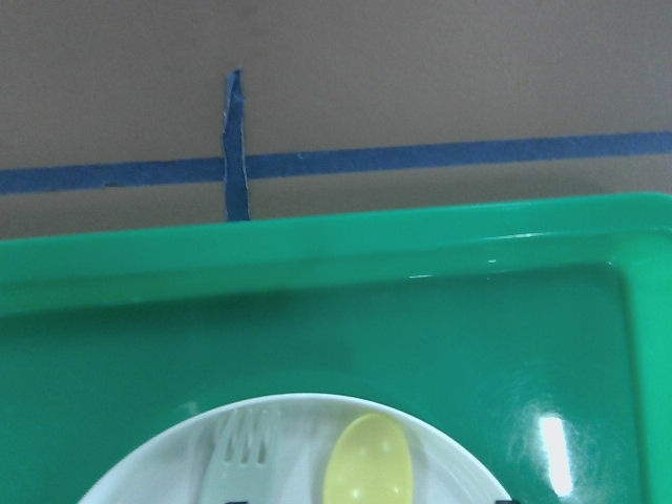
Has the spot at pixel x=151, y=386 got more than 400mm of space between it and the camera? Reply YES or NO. NO
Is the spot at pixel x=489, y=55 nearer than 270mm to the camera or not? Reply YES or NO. YES
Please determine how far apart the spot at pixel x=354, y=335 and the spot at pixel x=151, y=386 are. Approx. 81mm
